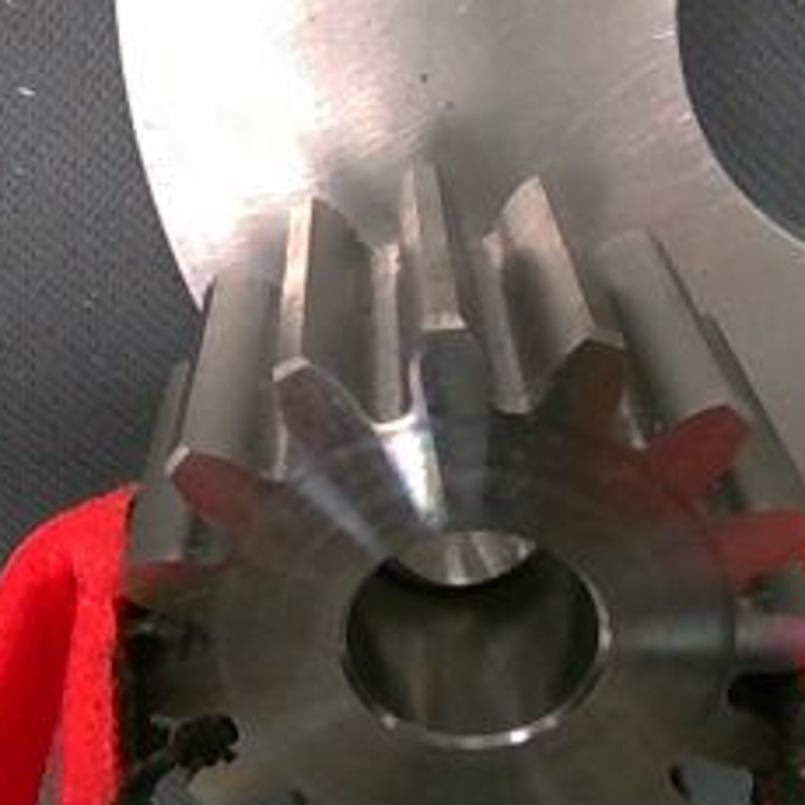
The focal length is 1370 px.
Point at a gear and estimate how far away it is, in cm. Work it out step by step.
Location: (502, 666)
Edge pixels: (169, 648), (759, 416)
Apparent size = sqrt((759 - 169)^2 + (648 - 416)^2) = 634 px
True size ≈ 3.7 cm
Distance from the camera = focal length * true size / apparent size = 1370 * 3.7 / 634 = 8.0 cm
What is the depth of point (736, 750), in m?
0.082
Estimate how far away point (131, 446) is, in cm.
13.1
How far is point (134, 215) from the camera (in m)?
0.123
